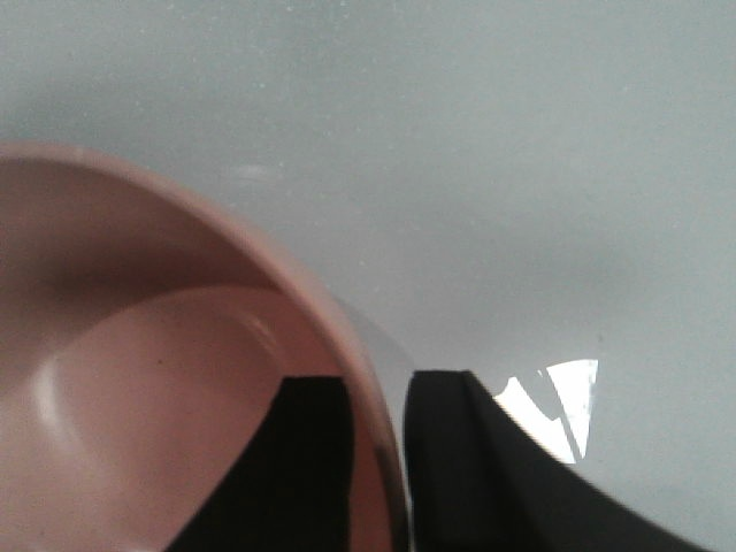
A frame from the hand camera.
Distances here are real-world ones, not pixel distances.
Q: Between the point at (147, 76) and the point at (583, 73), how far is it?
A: 115 millimeters
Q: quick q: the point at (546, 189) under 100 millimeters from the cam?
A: no
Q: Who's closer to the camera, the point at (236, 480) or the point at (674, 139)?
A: the point at (236, 480)
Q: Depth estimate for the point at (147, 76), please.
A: 153 millimeters
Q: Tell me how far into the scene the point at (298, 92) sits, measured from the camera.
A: 153 millimeters
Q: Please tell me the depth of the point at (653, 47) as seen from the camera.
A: 146 millimeters
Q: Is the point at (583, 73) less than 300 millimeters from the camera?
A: yes
